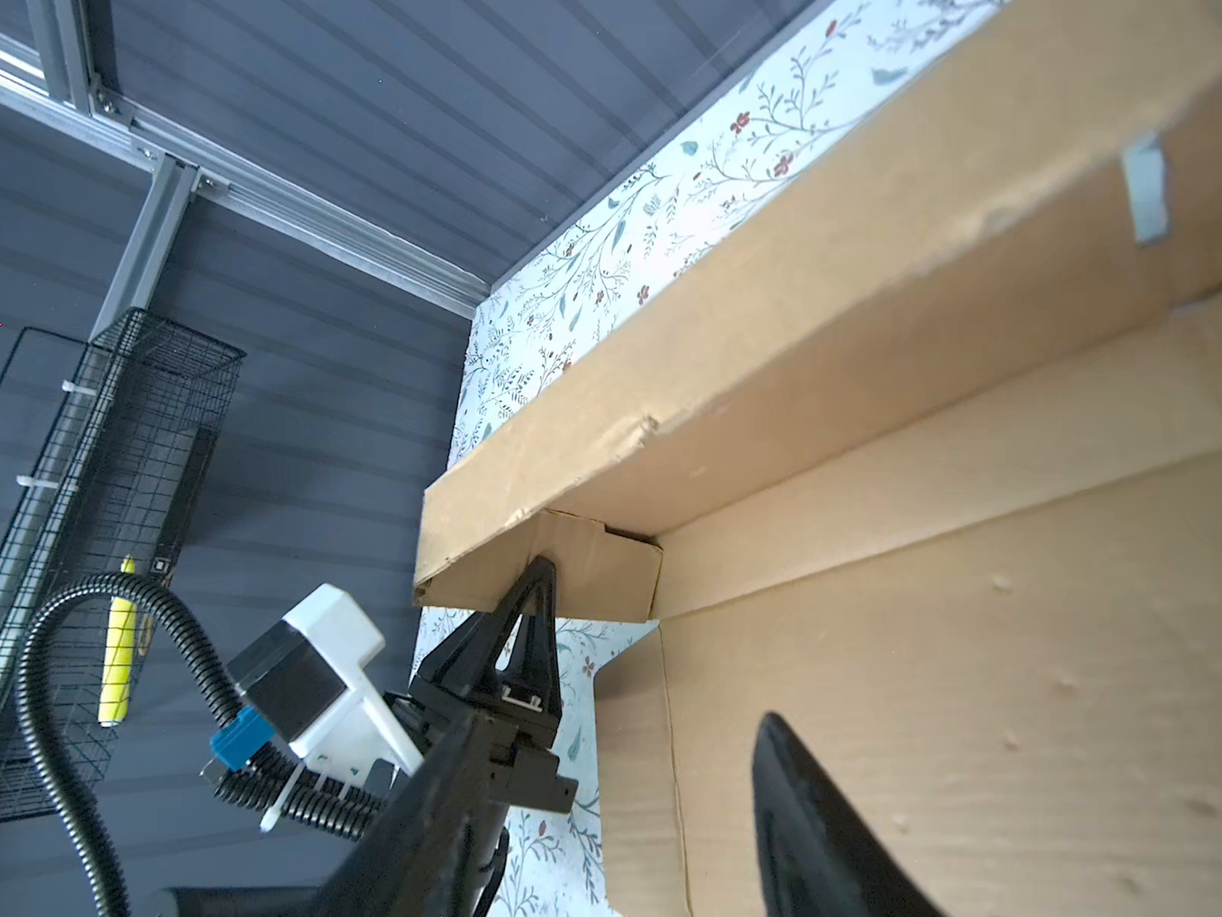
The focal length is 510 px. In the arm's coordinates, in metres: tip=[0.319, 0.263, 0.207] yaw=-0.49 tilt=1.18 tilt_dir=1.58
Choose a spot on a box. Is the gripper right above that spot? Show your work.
Box: at (1045, 632)
Where the gripper would land: (954, 731)
Error right in the image ≈ 0.038 m
Error up in the image ≈ 0.028 m
Image right, in the arm's axes = (cos(yaw), sin(yaw)) = (cos(-0.49), sin(-0.49)) = (0.882, -0.471)
Image up, in the arm's axes = (-sin(yaw), cos(yaw)) = (0.471, 0.882)
Move = error right * image right + error up * image up = 0.038 * (0.882, -0.471) + 0.028 * (0.471, 0.882) = (0.047, 0.007) m
Target = tip + move = (0.319, 0.263) + (0.047, 0.007) = (0.366, 0.270) m
Length of the move = sqrt(0.047^2 + 0.007^2) = 0.048 m
Lined up (within 0.02 m)? 0.048 >= 0.02, so no
